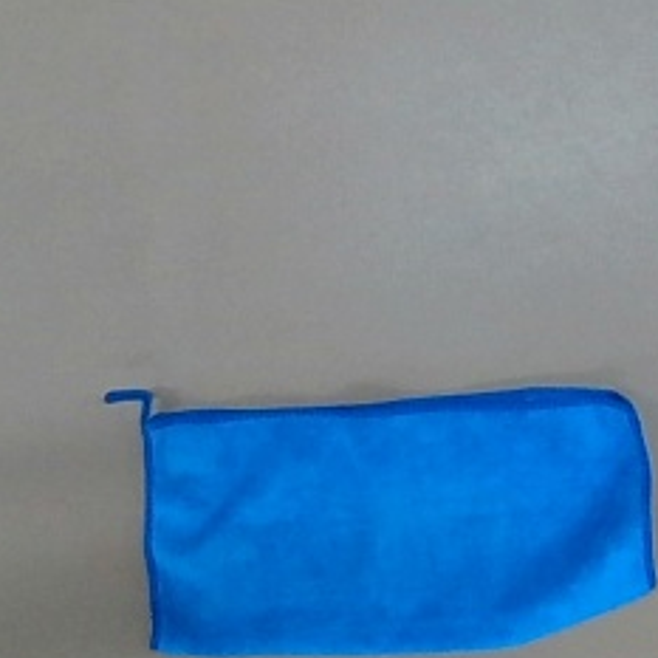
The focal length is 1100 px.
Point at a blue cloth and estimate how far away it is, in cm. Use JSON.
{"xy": [447, 523], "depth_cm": 64.5}
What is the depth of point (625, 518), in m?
0.639
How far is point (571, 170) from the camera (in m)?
0.635
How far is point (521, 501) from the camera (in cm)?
64.3
